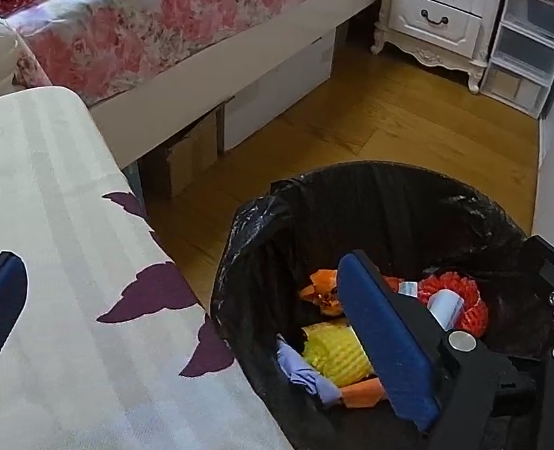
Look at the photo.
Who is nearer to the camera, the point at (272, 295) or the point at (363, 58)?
point at (272, 295)

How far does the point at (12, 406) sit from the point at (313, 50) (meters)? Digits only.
1.41

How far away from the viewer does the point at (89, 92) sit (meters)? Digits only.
0.60

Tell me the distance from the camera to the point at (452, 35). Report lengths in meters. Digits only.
1.51

